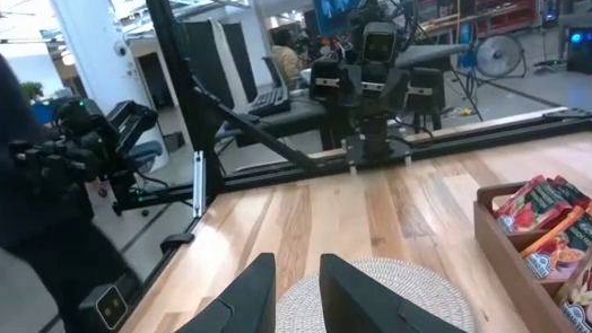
Please find the distance between the red tea sachet at pixel (x=536, y=208) and the gripper's fingertips. Report lengths in metres. No need to be exact. Number only.
0.37
Which way should I jog the tool to line it up with the wooden tray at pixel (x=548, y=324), left or right?
right
Tell me the along-axis distance from the gripper's tips to the wooden tray. Report lengths in metres. No need to be exact. Number only.
0.13
What's the gripper-frame vertical offset between the gripper's line and the wooden tray (metres)? No need to be exact. Number only. Count up as positive.
-0.13
